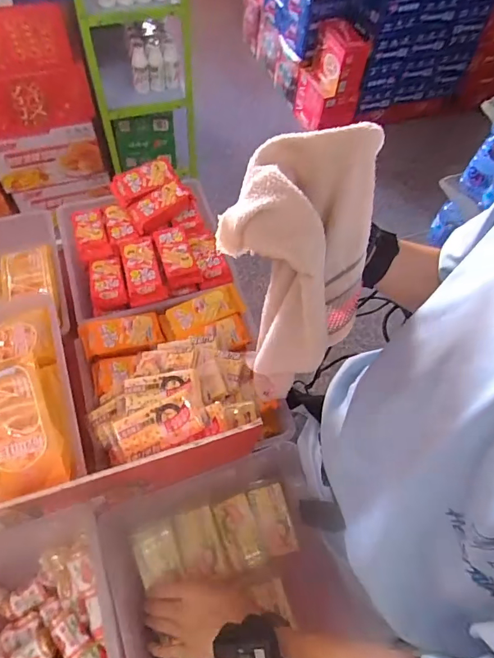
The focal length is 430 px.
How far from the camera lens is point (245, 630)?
45.2cm

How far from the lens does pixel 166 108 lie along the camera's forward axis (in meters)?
1.422

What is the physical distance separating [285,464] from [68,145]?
145.6 cm

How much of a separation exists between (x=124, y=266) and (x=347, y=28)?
1.772 meters

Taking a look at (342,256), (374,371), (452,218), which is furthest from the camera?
(452,218)

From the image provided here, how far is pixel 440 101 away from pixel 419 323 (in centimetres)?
210.2

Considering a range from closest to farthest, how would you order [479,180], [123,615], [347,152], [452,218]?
[347,152]
[123,615]
[479,180]
[452,218]

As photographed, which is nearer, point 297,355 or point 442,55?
point 297,355

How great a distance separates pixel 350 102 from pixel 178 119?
0.869m

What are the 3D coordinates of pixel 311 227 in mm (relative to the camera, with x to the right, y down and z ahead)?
(51, -80, 340)

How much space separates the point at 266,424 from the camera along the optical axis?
0.690m

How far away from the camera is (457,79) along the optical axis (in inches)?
76.84

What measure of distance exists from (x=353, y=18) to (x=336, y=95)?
0.312 meters

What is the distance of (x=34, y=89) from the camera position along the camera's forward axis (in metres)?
1.354

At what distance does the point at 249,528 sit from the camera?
67.3cm

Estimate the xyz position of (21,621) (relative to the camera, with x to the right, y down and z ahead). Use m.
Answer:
(-0.284, 0.369, 0.536)

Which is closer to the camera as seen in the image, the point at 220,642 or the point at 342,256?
the point at 342,256

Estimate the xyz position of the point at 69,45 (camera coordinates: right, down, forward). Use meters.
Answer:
(-0.540, -0.862, 1.289)

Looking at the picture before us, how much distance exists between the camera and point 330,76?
193.3cm

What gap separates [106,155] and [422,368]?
1.659 metres

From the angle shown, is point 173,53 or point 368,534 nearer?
point 368,534

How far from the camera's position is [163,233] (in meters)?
0.773

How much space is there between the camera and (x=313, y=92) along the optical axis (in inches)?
80.34
